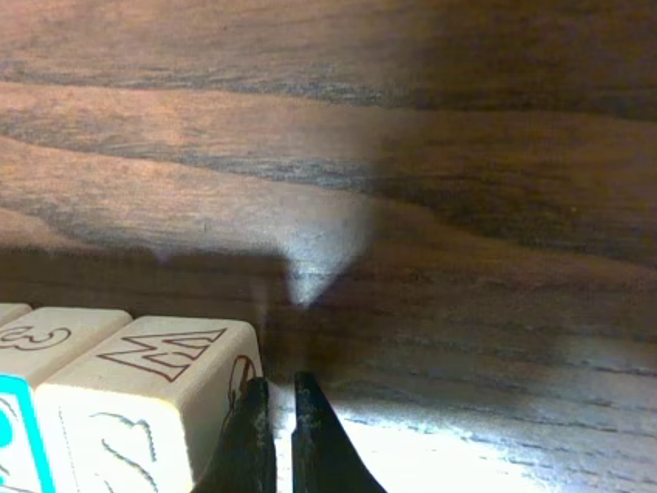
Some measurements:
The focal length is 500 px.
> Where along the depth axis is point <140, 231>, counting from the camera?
around 10.3 cm
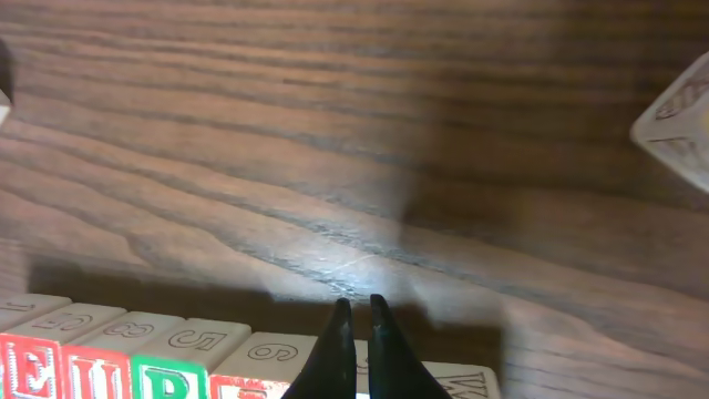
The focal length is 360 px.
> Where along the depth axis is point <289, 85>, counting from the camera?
around 13.0 cm
